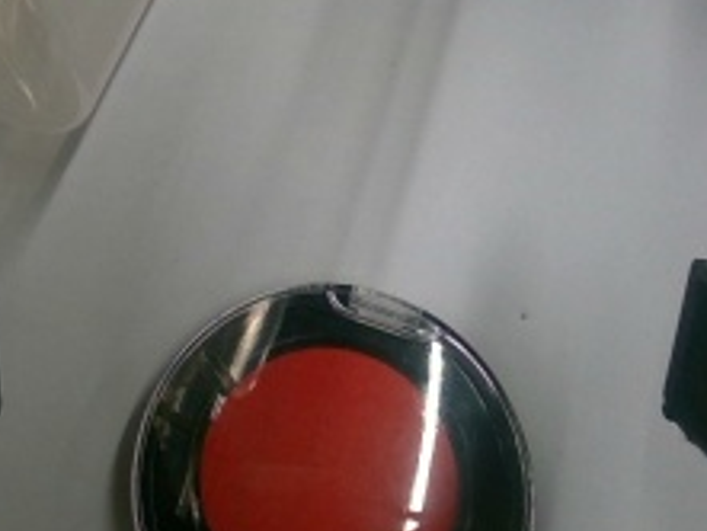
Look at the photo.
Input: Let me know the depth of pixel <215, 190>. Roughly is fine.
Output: 14 cm
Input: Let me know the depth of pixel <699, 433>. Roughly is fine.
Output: 9 cm
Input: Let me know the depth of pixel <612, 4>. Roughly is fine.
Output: 17 cm
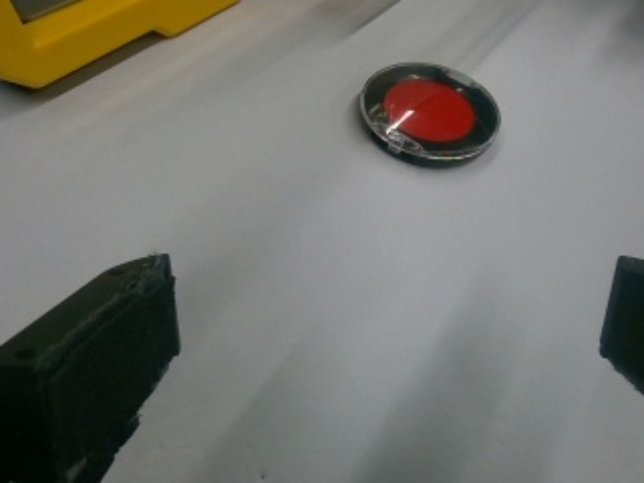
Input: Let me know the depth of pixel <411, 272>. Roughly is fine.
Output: 15 cm
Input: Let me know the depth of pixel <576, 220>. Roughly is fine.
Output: 17 cm
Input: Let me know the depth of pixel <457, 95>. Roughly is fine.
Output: 20 cm
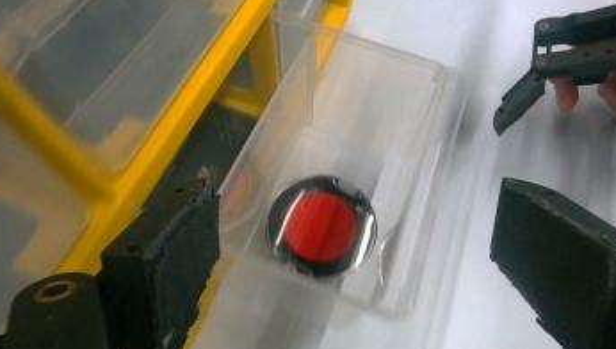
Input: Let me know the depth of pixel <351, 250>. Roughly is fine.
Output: 21 cm
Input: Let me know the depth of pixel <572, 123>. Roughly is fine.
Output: 29 cm
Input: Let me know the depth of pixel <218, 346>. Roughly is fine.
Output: 21 cm
